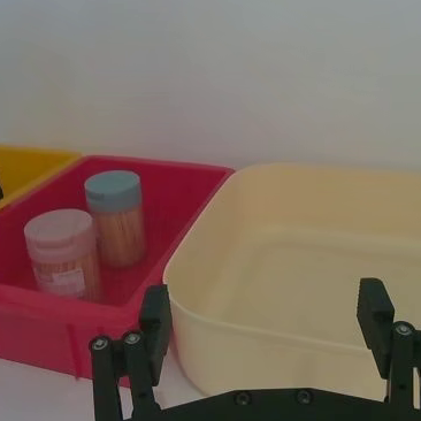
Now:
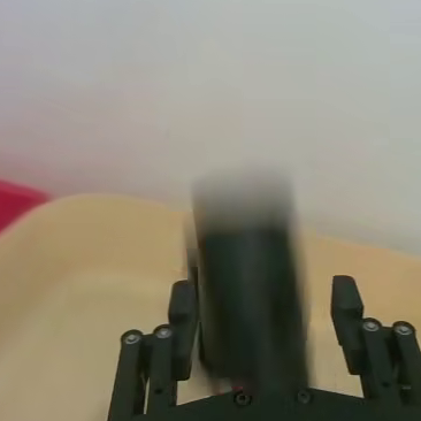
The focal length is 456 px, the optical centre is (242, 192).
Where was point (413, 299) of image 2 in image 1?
out of view
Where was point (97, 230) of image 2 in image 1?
[269, 194]
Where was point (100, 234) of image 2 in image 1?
[272, 197]
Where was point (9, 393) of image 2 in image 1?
[238, 303]
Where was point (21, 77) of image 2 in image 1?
[195, 91]
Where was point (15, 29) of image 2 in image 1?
[193, 55]
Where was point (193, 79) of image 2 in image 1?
[331, 73]
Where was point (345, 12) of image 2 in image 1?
out of view
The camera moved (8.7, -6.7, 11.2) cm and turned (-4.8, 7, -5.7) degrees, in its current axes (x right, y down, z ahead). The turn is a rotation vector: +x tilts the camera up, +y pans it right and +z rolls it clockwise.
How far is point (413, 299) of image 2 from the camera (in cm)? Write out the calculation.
Match in image 1: out of view, so can't triangulate
Depth by eye ≈ 35.2 cm
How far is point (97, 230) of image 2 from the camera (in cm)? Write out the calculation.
Match in image 1: (269, 194)
Lens distortion: small
Corrected for the turn = (269, 194) rotated by (4.8, -7, 5.7) degrees = (215, 156)
Parallax in x = 215 - 97 = 118 px
Pixels from centre = 215 - 242 = -27 px
Depth = (focal length · move right - pixels from centre · move ahead) / parallax = (456 · 8.7 - (-27) · 11.2) / 118 = (3967.2 - (-302.4)) / 118 = 4269.6 / 118 = 36.2 cm
